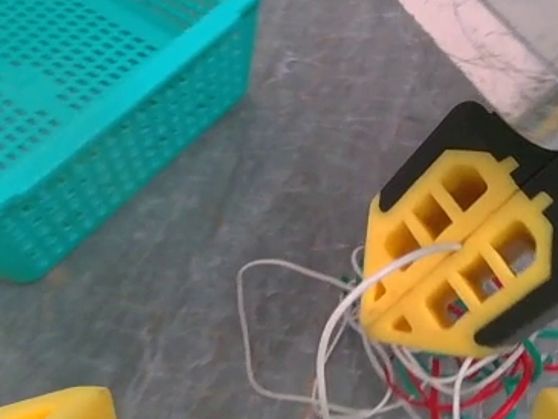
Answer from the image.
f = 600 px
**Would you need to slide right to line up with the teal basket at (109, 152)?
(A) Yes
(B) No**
B

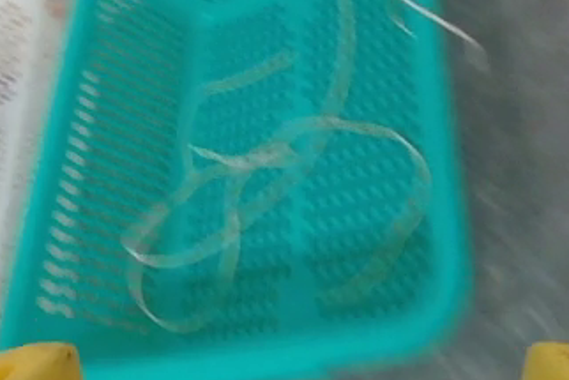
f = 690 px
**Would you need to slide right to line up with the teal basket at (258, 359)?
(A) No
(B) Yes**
A

